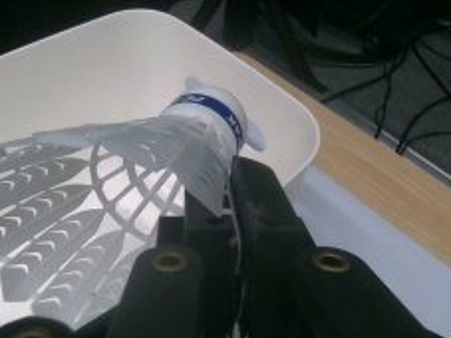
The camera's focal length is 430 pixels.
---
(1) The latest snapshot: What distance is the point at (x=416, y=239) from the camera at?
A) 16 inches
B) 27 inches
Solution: A) 16 inches
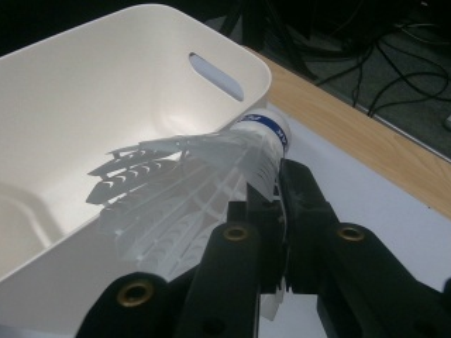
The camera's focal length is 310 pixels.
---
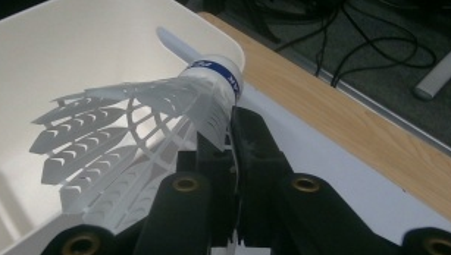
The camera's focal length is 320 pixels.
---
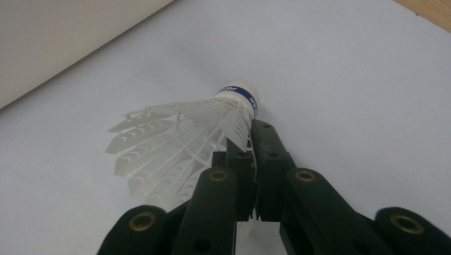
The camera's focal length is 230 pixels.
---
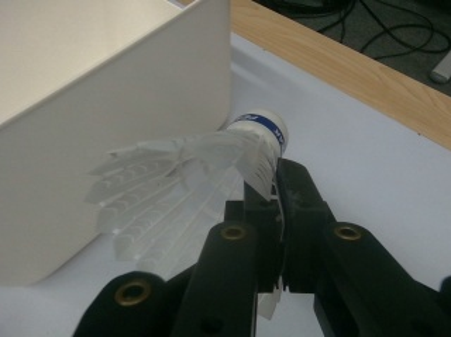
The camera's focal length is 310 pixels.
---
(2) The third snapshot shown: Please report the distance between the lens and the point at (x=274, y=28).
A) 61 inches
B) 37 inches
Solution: A) 61 inches
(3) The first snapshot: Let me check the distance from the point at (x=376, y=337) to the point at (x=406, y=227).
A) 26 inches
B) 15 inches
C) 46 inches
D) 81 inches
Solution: B) 15 inches
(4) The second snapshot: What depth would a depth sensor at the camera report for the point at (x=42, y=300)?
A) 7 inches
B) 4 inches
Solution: A) 7 inches
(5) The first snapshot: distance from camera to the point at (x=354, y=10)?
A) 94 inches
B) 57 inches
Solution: B) 57 inches
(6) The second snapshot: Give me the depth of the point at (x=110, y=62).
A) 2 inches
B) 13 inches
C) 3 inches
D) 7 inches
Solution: B) 13 inches
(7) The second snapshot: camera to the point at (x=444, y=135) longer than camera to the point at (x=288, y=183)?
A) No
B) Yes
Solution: B) Yes
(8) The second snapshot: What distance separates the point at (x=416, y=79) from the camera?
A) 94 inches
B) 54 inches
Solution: B) 54 inches
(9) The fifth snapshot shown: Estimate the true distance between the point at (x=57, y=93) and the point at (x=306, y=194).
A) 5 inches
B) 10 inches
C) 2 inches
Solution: A) 5 inches
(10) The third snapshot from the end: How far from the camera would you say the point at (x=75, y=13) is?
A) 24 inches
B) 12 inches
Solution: B) 12 inches
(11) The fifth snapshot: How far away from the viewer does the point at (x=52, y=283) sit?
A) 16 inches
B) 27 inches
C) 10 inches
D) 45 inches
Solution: C) 10 inches
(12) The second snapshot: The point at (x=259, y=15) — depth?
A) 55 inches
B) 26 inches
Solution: A) 55 inches
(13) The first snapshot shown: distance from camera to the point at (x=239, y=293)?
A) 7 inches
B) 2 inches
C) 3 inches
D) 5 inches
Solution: C) 3 inches
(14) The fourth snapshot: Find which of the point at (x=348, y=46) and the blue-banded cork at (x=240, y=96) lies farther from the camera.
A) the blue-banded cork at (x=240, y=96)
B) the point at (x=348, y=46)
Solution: B) the point at (x=348, y=46)
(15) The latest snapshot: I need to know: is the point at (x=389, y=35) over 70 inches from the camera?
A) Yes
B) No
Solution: B) No
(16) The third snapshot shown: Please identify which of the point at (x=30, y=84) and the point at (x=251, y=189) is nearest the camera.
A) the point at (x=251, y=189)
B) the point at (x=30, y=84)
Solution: A) the point at (x=251, y=189)
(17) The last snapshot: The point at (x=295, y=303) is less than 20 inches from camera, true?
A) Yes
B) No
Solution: A) Yes
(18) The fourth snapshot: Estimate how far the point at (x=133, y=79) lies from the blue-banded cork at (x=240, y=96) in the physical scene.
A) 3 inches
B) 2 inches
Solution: A) 3 inches
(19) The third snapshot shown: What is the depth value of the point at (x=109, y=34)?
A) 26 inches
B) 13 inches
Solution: B) 13 inches
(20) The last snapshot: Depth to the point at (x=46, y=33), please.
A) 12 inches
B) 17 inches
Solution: A) 12 inches
